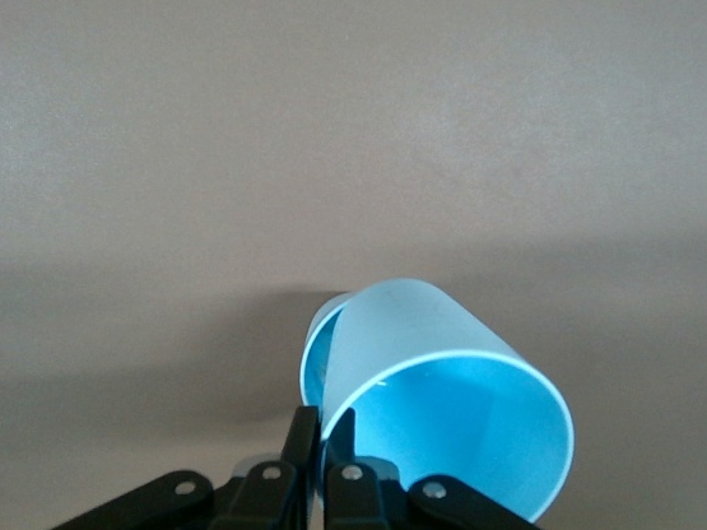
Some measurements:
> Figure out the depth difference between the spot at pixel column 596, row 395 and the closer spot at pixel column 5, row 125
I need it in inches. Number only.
2.9
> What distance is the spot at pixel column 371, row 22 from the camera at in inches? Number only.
10.8
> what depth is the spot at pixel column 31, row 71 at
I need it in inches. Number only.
9.9
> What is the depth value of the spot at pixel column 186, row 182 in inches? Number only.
10.7
